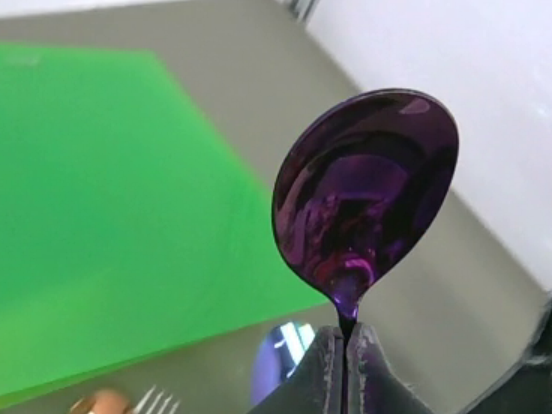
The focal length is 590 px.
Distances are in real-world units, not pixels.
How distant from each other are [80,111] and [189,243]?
0.150 meters

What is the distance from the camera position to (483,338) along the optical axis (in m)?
0.528

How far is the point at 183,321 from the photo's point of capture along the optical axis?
324 mm

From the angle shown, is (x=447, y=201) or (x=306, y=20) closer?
(x=447, y=201)

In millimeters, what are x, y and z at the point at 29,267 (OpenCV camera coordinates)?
(-130, 33, 324)

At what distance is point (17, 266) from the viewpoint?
1.058 feet

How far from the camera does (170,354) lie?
16.14 inches

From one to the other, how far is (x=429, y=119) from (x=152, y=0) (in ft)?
1.943

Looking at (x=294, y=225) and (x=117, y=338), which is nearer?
(x=294, y=225)

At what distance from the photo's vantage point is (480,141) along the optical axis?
0.666 m

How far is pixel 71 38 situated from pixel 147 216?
0.857ft

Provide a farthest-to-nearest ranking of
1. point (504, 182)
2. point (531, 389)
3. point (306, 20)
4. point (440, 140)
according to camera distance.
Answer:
point (306, 20)
point (504, 182)
point (531, 389)
point (440, 140)

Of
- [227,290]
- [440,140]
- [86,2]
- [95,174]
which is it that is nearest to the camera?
[440,140]

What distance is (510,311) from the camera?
563 mm

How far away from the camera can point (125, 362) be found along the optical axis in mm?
294

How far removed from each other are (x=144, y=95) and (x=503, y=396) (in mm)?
364

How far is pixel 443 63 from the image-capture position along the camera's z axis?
2.210 feet

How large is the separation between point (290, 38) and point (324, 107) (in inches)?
4.40

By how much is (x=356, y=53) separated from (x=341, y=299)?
2.187 feet

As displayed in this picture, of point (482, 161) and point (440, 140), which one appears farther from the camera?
point (482, 161)

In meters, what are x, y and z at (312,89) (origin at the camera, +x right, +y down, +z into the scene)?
(0.042, -0.130, 0.667)

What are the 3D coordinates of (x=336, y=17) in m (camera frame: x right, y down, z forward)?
(0.079, -0.239, 0.764)

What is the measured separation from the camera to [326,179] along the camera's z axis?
0.125 m
